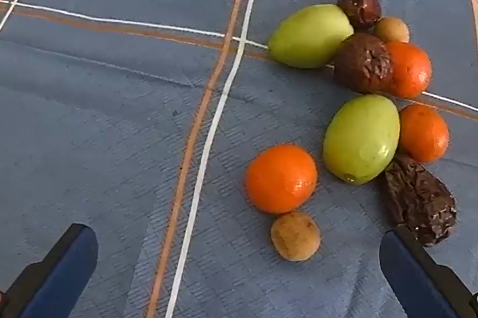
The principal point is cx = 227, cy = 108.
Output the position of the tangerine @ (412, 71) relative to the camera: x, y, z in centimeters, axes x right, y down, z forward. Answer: (10.7, -3.3, 18.3)
